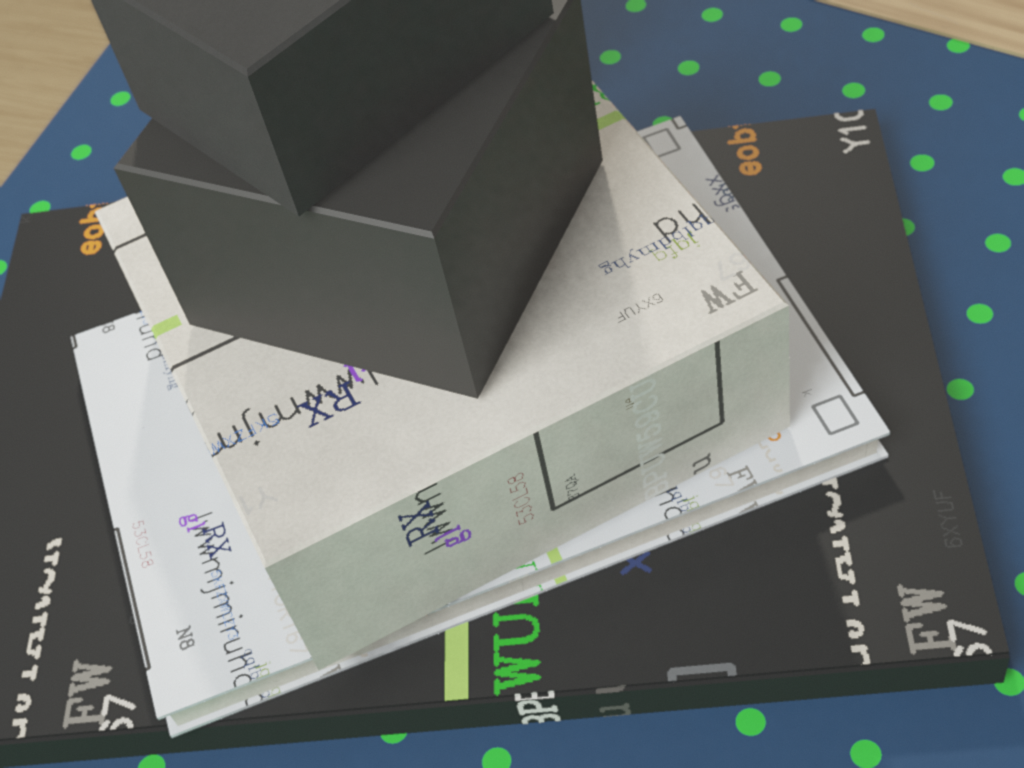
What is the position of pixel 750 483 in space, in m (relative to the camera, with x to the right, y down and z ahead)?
(0.053, 0.022, 0.344)

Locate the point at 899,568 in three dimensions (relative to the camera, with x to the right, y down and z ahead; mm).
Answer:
(85, 40, 337)

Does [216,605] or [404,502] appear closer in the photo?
[404,502]

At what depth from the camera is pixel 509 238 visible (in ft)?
1.01

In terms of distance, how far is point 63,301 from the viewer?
0.42 metres

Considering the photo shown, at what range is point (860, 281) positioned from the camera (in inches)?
15.28

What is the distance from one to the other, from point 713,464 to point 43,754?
0.17m

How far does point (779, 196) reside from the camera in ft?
1.34

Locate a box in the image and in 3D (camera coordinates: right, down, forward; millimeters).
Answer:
(395, 228), at (-21, -28, 278)

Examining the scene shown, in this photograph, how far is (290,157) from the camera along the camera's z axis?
272mm

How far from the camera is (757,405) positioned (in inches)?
13.32

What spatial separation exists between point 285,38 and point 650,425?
116 mm

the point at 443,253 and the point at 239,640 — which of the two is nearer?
the point at 443,253

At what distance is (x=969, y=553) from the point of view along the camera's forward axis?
0.34m

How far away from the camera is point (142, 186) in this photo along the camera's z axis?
30.0cm

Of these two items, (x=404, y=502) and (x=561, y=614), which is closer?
(x=404, y=502)

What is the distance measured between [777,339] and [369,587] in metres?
0.10

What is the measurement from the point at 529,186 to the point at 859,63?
0.600 ft
